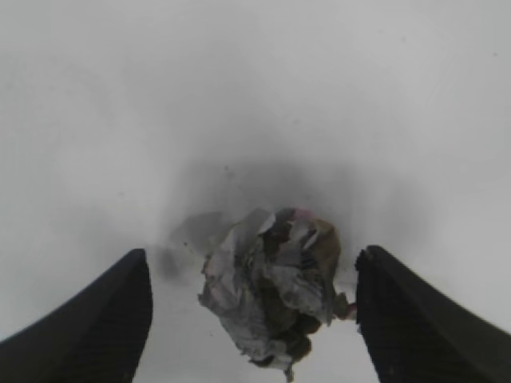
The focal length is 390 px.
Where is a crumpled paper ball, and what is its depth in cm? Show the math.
Position in the image: (272, 291)
Edges: (230, 336), (335, 228)
Size in pixels = √((335 - 230)² + (336 - 228)²) = 151 px
True size ≈ 4.3 cm
Distance from the camera = focal length × true size / size in pixels = 390 × 4.3 / 151 = 11.1 cm
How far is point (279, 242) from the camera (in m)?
0.119
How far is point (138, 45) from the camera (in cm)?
11.1
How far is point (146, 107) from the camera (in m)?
0.116
